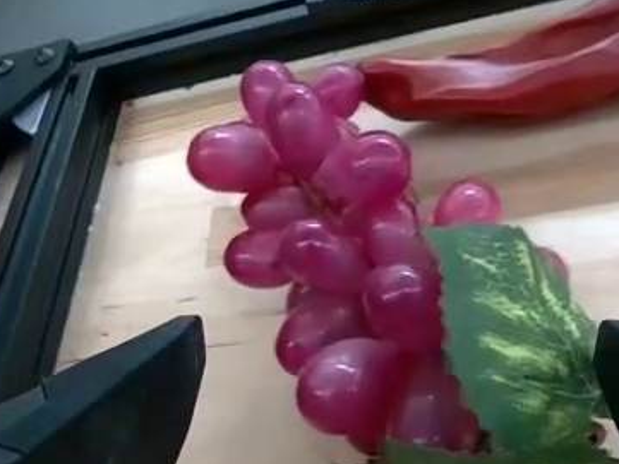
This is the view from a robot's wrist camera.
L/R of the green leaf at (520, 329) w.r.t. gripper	right
